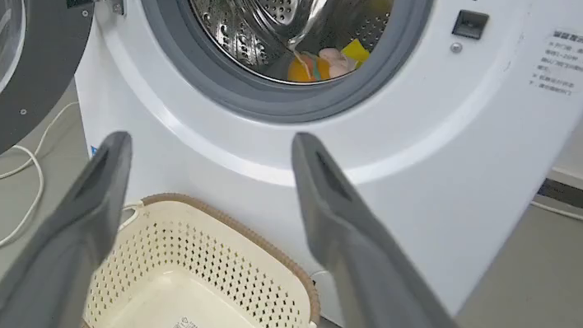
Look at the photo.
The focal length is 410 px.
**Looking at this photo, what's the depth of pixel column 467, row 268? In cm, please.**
47.9

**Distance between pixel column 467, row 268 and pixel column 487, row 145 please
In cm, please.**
15.0

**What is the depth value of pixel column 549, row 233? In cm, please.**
89.6

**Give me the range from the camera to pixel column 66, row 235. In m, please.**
0.071

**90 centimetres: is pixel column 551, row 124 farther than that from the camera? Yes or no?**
no

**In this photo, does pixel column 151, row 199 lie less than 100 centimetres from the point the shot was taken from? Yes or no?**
yes

